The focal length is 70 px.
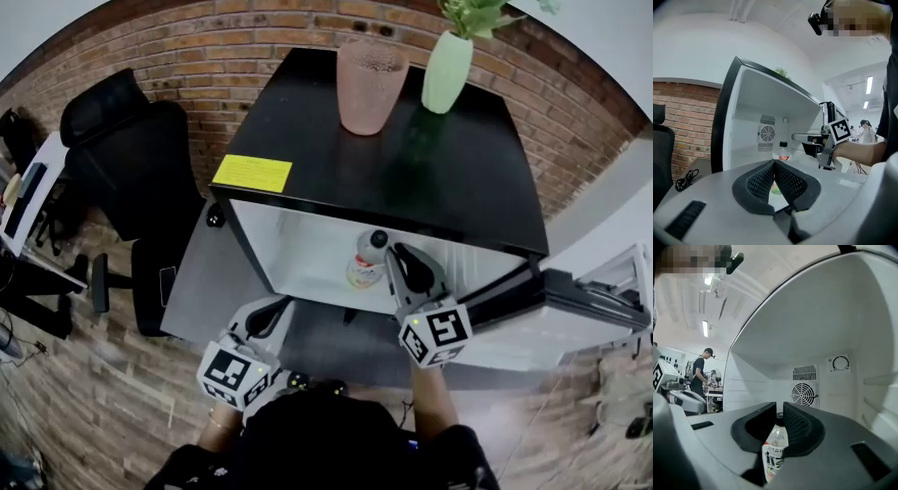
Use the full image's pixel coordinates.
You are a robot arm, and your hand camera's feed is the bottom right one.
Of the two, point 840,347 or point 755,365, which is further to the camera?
point 755,365

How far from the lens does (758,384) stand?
0.314 m

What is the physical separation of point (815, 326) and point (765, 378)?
0.294 meters

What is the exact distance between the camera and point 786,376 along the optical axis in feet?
0.984

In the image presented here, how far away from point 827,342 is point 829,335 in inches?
0.95

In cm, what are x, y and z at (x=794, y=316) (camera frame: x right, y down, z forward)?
(2.9, -8.2, 9.8)

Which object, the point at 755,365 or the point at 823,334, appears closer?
the point at 823,334

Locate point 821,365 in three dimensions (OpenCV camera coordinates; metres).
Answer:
(0.145, -0.005, 0.204)

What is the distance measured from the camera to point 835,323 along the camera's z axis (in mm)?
87

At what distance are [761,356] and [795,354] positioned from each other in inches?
5.15

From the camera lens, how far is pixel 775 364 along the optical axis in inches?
13.98

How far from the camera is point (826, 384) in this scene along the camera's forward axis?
18.5 cm

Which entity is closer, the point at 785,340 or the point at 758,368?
the point at 785,340

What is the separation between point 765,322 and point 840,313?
12.7 centimetres

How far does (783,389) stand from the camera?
301mm

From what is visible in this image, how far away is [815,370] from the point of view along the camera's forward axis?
0.216m

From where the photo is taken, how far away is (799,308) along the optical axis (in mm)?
83
